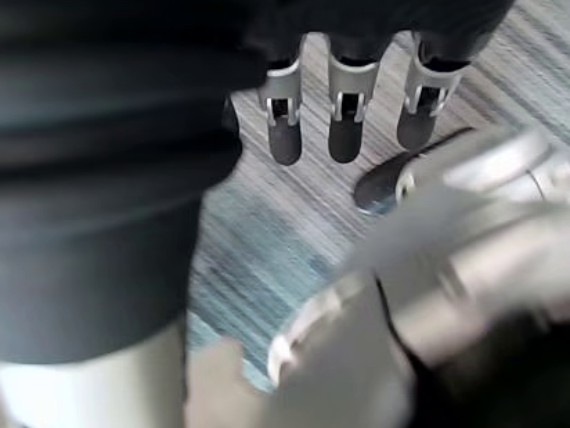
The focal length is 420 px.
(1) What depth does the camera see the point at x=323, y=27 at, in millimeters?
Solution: 87
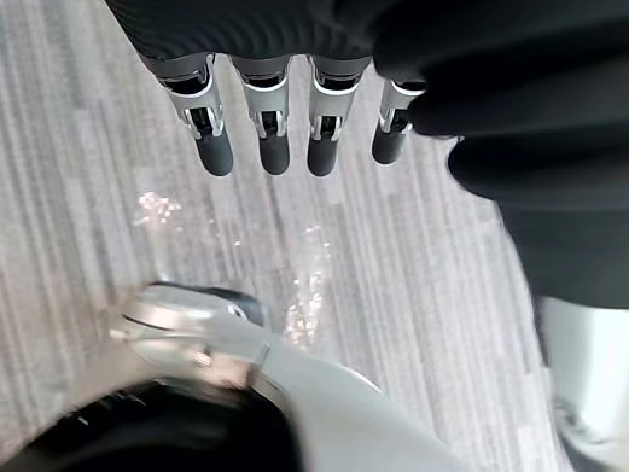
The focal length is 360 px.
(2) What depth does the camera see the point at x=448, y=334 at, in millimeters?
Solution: 653
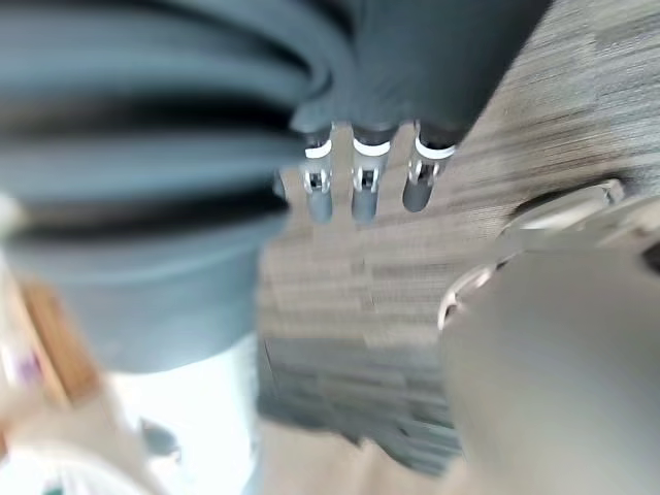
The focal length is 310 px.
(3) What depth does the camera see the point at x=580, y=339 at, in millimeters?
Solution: 127
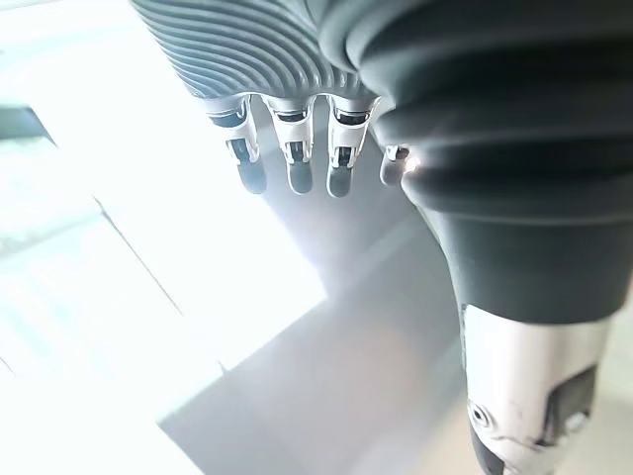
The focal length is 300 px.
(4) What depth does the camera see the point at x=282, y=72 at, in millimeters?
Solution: 90
